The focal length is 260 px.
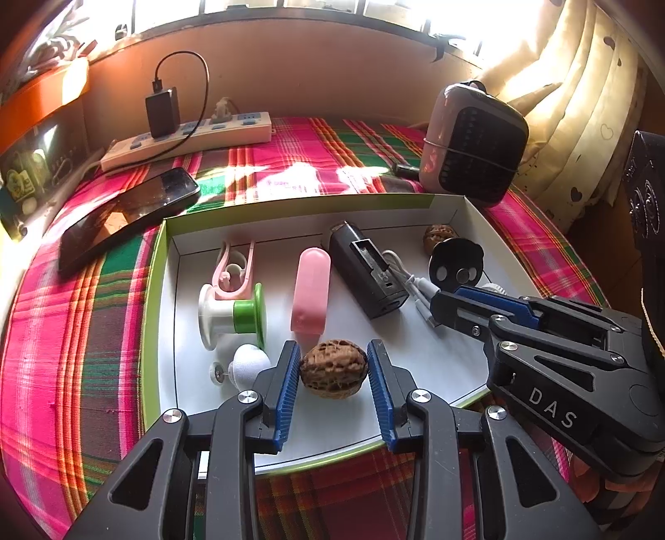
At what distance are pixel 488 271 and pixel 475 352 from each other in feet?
0.258

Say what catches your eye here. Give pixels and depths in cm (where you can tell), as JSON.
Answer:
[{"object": "green-and-white spool", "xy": [233, 312], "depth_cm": 11.4}, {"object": "brown walnut", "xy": [333, 369], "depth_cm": 10.2}, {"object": "cable", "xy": [410, 276]}]

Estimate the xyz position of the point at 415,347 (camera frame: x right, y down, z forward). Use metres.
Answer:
(0.050, 0.039, 0.145)

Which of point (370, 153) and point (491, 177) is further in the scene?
point (370, 153)

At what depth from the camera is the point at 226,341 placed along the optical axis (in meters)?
0.130

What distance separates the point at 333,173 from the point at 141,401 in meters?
0.261

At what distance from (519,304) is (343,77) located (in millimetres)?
464

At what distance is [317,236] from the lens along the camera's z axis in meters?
0.187

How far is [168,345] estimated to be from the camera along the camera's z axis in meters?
0.115

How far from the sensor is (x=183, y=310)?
0.136 m

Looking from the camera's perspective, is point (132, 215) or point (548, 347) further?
point (132, 215)

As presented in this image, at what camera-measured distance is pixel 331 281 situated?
0.165m

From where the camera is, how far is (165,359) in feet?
0.346

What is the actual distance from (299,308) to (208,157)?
24.9 cm

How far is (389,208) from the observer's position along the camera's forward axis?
188 mm

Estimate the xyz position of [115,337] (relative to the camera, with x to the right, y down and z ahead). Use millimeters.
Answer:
(-140, 35, 118)

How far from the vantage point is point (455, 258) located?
16.4 cm

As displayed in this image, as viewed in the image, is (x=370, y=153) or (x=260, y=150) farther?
(x=370, y=153)
